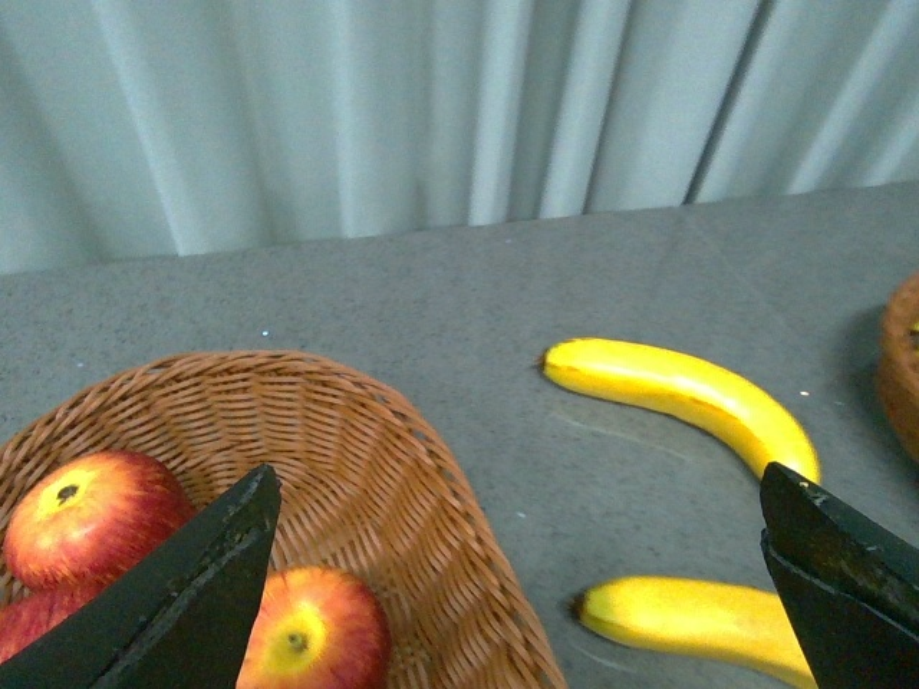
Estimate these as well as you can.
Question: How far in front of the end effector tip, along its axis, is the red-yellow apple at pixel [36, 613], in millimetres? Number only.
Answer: 55

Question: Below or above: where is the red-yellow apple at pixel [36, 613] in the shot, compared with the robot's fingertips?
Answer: below

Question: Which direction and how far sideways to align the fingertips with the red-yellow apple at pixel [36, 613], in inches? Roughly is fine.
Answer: left: 6

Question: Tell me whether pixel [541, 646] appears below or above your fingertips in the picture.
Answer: below

